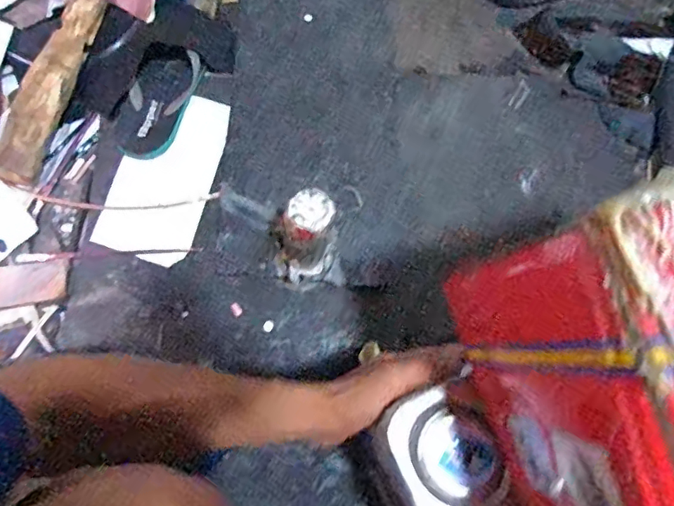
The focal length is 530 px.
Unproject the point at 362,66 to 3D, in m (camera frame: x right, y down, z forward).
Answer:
(0.036, -0.279, 0.767)

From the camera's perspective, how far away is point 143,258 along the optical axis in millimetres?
657

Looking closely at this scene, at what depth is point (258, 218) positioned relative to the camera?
26.57 inches

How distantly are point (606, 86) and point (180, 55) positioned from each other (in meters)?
0.627

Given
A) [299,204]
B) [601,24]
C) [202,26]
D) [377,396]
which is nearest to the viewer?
[377,396]

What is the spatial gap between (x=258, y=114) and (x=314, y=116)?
8.0 cm

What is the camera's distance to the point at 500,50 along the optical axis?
811 mm

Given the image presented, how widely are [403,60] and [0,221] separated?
0.604 meters

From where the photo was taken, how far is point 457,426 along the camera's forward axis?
41.9 cm

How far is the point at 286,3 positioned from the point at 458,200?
399 mm

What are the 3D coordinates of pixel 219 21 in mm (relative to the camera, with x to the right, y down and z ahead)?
(-175, -346, 739)

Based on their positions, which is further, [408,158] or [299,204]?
[408,158]

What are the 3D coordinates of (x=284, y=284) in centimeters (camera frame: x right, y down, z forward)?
(-6.8, 3.7, 66.8)

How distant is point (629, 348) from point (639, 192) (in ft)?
0.198

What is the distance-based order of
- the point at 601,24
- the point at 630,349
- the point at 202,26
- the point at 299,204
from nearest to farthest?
the point at 630,349, the point at 299,204, the point at 202,26, the point at 601,24

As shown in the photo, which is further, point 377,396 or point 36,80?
point 36,80

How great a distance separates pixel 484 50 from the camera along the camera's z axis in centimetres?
80.6

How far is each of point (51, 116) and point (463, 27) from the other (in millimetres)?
621

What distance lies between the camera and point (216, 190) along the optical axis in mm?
683

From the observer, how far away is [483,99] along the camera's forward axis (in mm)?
784

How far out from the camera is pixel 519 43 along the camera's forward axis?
2.681 feet

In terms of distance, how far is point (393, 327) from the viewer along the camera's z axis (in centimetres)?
67.3

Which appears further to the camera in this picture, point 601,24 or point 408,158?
point 601,24
